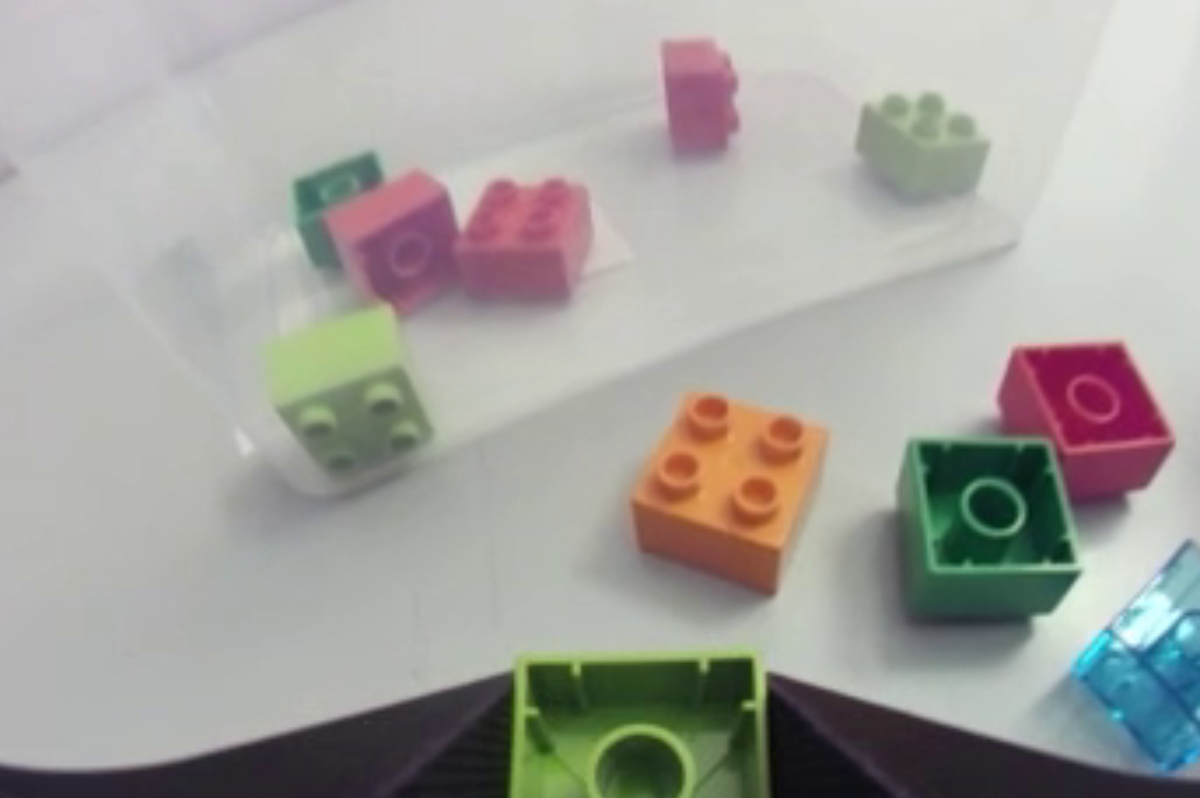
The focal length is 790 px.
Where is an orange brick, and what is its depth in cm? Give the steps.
Location: (729, 474)
Endpoints: (697, 565), (752, 406)
Apparent size = √((752 - 697)² + (565 - 406)²) = 168 px
True size ≈ 3.5 cm
Distance from the camera = focal length × true size / apparent size = 790 × 3.5 / 168 = 16.5 cm
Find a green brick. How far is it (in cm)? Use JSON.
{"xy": [638, 747], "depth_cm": 9.2}
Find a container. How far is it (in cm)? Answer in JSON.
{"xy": [201, 50], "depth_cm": 8.9}
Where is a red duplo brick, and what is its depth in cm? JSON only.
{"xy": [526, 236], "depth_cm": 14.7}
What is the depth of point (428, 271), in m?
0.144
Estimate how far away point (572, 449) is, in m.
0.188
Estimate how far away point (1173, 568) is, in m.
0.129
